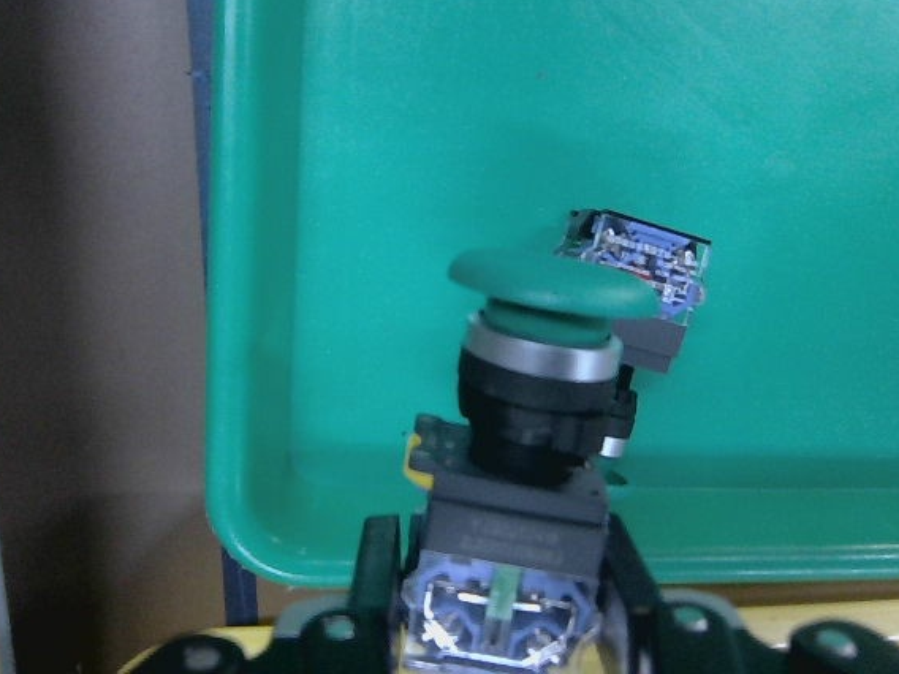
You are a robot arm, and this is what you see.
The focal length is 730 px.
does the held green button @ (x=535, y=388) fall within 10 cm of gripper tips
Yes
